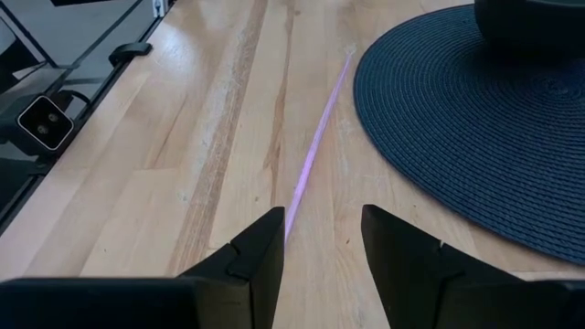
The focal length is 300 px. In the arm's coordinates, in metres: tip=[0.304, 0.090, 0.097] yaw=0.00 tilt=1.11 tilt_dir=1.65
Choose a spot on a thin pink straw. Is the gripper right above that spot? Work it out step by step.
Thin pink straw: pixel (302, 184)
Where the gripper would land: (334, 306)
Gap right in the picture ≈ -0.018 m
Gap up in the picture ≈ 0.096 m
Picture right, in the arm's axes = (cos(yaw), sin(yaw)) = (cos(0.00), sin(0.00)) = (1.000, 0.000)
Picture up, in the arm's axes = (-sin(yaw), cos(yaw)) = (0.000, 1.000)
Move = gap right × picture right + gap up × picture up = -0.018 × (1.000, 0.000) + 0.096 × (0.000, 1.000) = (-0.018, 0.096) m
New position = tip + move = (0.304, 0.090) + (-0.018, 0.096) = (0.286, 0.186) m
Distance to move = √((-0.018)² + 0.096²) = 0.098 m
Lined up (within 0.02 m)? 0.098 ≥ 0.02, so no
